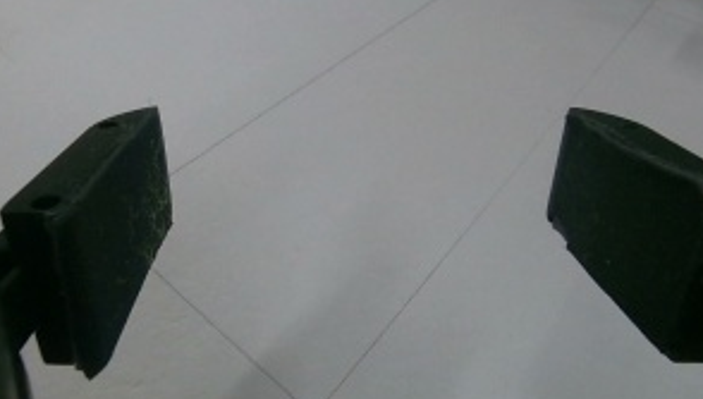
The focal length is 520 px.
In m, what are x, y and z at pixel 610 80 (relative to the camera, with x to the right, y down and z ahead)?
(0.127, -0.059, 0.257)

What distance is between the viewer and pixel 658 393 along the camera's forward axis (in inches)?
6.03

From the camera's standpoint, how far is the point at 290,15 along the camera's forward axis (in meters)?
0.258

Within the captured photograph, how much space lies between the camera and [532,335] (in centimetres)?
16.0

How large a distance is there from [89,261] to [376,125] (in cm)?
15.3

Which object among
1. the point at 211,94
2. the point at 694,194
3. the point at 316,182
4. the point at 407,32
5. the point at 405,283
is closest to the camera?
the point at 694,194

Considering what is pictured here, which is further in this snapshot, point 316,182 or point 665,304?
point 316,182

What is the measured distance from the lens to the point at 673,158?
8.3 centimetres

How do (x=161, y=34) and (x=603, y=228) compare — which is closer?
(x=603, y=228)

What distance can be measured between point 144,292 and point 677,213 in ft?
0.437

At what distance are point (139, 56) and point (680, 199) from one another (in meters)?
0.212

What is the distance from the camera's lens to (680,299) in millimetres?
78

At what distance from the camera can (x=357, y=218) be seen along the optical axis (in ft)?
0.591

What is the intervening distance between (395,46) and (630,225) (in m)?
0.184

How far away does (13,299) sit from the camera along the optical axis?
2.72 inches

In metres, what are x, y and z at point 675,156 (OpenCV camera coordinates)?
(0.051, -0.007, 0.083)

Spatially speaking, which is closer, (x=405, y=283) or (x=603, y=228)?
(x=603, y=228)

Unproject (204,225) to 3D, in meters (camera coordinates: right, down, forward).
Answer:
(-0.049, 0.009, 0.169)

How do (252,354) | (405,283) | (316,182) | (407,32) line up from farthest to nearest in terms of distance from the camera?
(407,32), (316,182), (405,283), (252,354)

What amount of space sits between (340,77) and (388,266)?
99 mm

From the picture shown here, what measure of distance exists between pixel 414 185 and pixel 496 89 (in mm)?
78

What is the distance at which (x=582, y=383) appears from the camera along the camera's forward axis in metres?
0.152

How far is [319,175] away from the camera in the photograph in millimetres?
190
